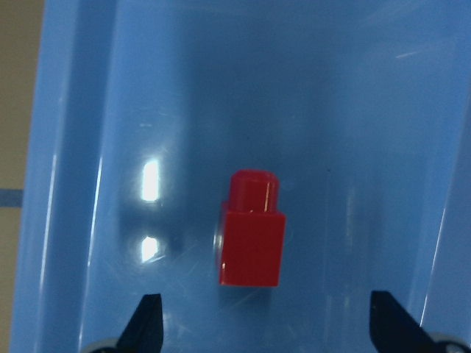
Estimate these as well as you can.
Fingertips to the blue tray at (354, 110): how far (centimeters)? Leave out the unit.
11.9

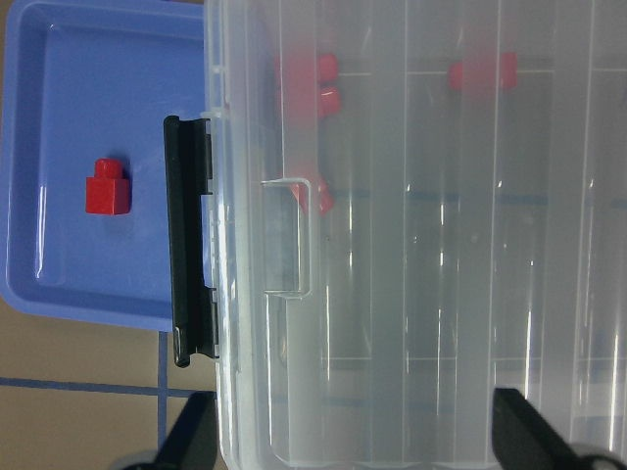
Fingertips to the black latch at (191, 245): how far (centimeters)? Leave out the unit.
19.7

